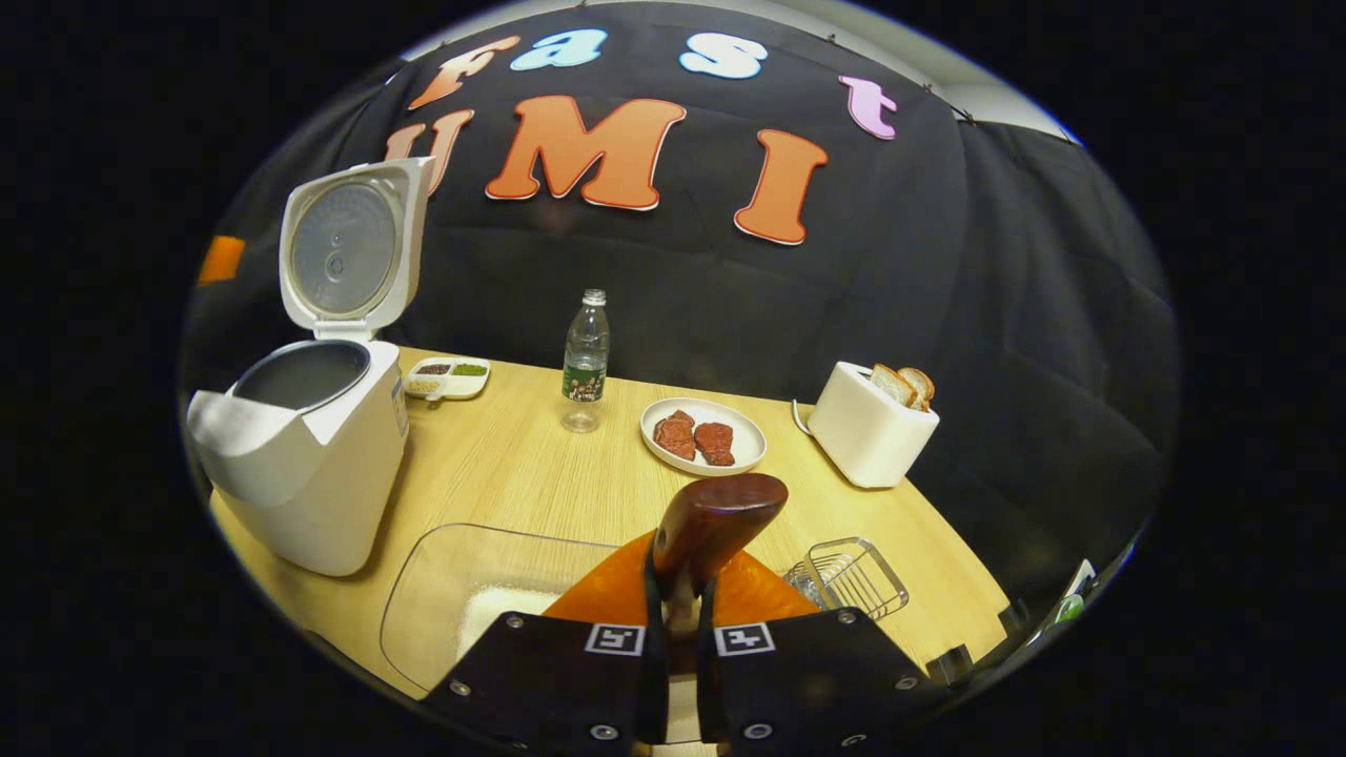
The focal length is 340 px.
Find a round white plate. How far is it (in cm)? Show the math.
Position in the image: (708, 411)
Opposite edges: (640, 420), (763, 455)
Apparent size = √((763 − 640)² + (455 − 420)²) = 128 px
True size ≈ 19.6 cm
Depth = focal length × true size / apparent size = 340 × 19.6 / 128 = 52.1 cm
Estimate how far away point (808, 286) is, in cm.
65.5
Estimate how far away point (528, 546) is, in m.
0.206
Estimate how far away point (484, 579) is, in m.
0.199
